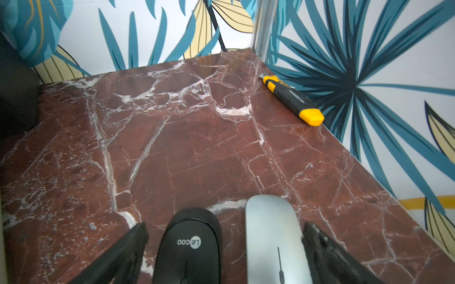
| max dimension of the yellow-and-black utility knife seen at (293, 98) | 13.9 centimeters |
| the yellow-and-black utility knife seen at (293, 98) vs the silver-grey mouse seen at (273, 241) farther | the yellow-and-black utility knife |
| depth to the black mouse seen at (189, 245) | 14.2 centimeters |
